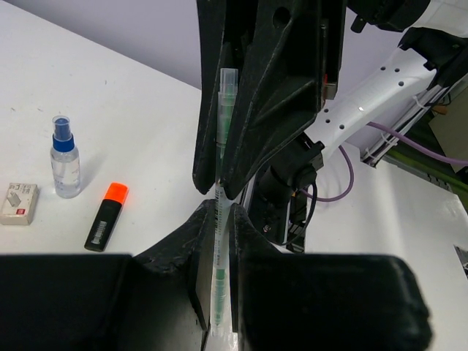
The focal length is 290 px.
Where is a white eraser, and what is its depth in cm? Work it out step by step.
Location: (18, 206)
Edge pixels: (14, 224), (23, 184)
Size in the image = √((23 - 14)² + (224 - 184)²) = 41 px
Real size ≈ 5.4 cm
Distance from the camera = focal length × real size / size in the image = 290 × 5.4 / 41 = 38.2 cm
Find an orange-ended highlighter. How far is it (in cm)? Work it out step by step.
Location: (106, 219)
Edge pixels: (97, 213), (115, 221)
Size in the image = √((115 - 97)² + (221 - 213)²) = 20 px
Real size ≈ 2.6 cm
Distance from the camera = focal length × real size / size in the image = 290 × 2.6 / 20 = 37.7 cm
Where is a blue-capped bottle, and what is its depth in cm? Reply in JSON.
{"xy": [63, 151], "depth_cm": 33.9}
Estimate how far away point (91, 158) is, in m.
0.457
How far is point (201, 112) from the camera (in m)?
0.135
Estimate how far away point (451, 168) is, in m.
2.821
